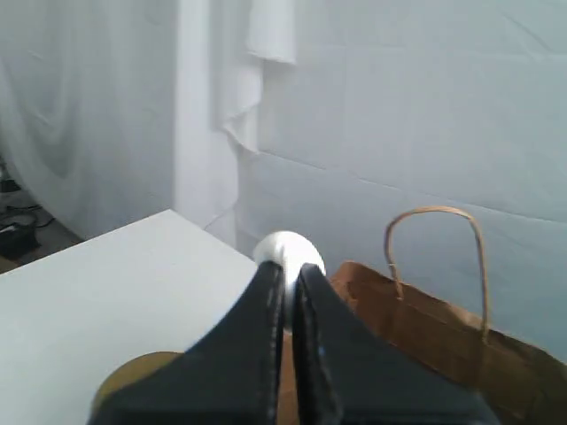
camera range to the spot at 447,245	77 centimetres
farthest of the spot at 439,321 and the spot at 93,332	The spot at 93,332
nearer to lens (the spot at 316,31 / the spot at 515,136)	The spot at 515,136
